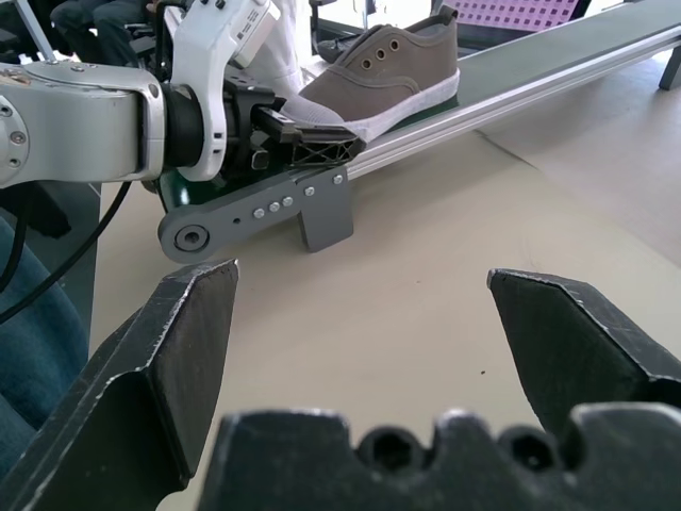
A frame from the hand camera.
I'd like the distance from the camera to pixel (x=64, y=133). Maybe 7.7 inches.
Let me know the depth of pixel (x=28, y=139). Roughly 7.5 inches.
I'd like to know the distance between pixel (x=64, y=133) and pixel (x=52, y=145). That's roughly 0.3 inches.
Find out if pixel (x=54, y=89) is farther than 15 inches from the camera
True or false? False.
Based on this photo, what's the distance between pixel (x=580, y=175) and pixel (x=196, y=204)? I get 13.0 inches.
What distance separates pixel (x=52, y=145) from the camera? The depth is 7.7 inches.
